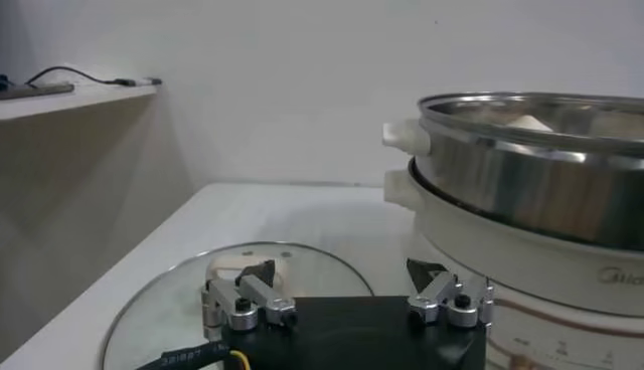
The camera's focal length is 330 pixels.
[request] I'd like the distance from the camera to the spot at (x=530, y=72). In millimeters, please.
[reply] Somewhere near 605 mm.
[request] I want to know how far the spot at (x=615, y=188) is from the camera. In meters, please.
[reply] The spot at (x=615, y=188) sits about 0.205 m away.
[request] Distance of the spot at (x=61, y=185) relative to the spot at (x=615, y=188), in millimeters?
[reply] That's roughly 994 mm.
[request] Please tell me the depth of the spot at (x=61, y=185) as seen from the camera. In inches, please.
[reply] Depth: 30.7 in.
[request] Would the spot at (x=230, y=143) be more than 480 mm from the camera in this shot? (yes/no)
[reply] yes
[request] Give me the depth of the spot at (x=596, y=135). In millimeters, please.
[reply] It's 401 mm away.
